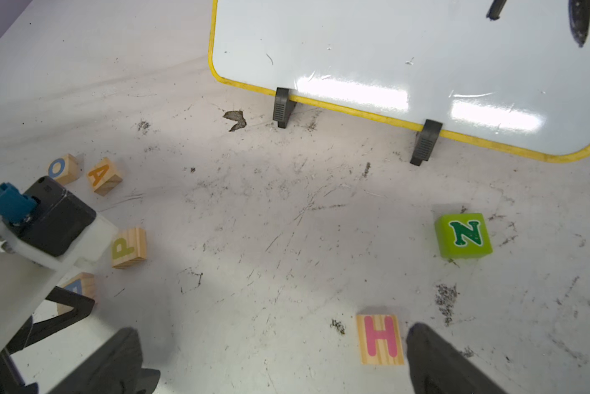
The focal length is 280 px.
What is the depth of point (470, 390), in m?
0.067
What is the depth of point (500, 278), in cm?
21.5
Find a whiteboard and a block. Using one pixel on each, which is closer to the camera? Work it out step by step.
Whiteboard: pixel (350, 44), depth ≈ 25.7 cm
Block: pixel (105, 176), depth ≈ 31.6 cm
Depths: 25.7 < 31.6
Answer: whiteboard
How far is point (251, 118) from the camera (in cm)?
32.4
